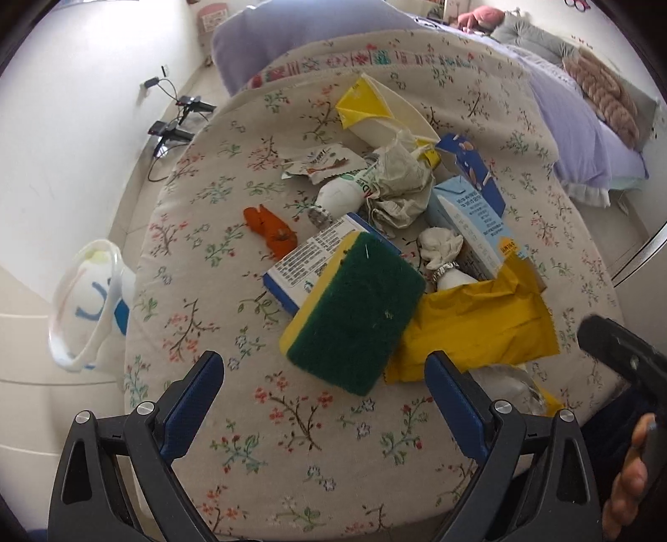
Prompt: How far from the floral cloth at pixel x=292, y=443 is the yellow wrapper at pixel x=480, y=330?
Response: Approx. 0.151 metres

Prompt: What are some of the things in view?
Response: Sponge, boxes, wrappers, crumpled paper, light bulbs, bucket, bed

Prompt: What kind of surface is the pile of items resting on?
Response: A table covered with a floral cloth

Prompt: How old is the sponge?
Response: The photo can't show how old the sponge is.

